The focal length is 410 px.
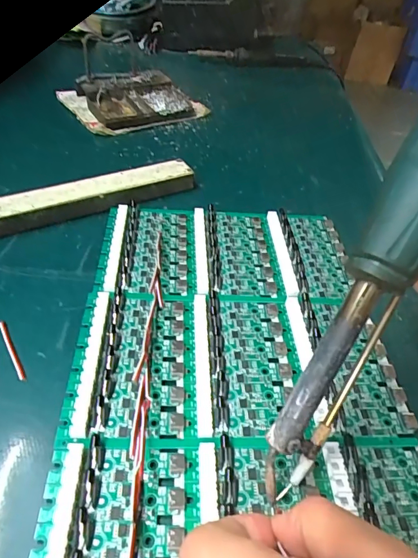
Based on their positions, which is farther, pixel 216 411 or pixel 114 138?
pixel 114 138

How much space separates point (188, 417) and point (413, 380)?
0.452 ft

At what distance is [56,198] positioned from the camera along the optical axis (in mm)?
327

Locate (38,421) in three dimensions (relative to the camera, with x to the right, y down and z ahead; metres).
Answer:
(-0.089, 0.074, 0.213)

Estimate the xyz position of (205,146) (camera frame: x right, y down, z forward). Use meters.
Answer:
(-0.003, -0.142, 0.443)

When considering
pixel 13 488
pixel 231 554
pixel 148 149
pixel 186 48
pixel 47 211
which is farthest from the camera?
pixel 186 48

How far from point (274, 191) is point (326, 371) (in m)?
0.24

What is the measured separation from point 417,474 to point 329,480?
47 mm

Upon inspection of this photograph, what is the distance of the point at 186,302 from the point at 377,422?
0.14m

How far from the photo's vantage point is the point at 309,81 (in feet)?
2.03

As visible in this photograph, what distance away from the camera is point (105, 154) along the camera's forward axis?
41.2cm

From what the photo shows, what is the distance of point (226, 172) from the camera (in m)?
0.41

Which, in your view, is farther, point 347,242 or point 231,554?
point 347,242

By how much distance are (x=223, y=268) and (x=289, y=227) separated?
0.07 metres

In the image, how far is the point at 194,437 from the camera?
0.21 m

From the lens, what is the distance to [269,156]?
44.6 cm

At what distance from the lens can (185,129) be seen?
470 mm

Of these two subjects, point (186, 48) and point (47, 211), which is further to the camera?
point (186, 48)

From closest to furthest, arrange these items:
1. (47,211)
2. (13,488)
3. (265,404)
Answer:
(13,488) < (265,404) < (47,211)

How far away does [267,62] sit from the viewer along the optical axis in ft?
2.05

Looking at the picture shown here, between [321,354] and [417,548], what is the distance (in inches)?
3.85

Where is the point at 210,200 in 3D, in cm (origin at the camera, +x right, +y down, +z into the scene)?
(0.2, -7.2, 37.7)

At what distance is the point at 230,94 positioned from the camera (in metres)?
0.56
